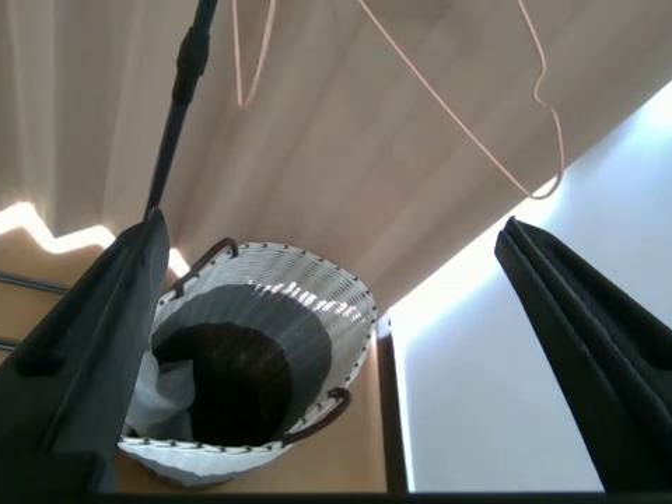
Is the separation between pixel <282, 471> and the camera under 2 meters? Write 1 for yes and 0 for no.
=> 1
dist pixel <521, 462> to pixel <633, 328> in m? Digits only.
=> 0.906
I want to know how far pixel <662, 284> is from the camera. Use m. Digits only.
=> 0.786
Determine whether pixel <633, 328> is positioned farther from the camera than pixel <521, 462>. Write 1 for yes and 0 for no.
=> 0
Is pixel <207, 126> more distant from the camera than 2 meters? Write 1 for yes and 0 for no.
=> 0
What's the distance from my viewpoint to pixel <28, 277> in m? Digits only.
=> 1.009
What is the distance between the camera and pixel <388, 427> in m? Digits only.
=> 1.250
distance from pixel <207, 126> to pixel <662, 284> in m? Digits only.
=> 0.904
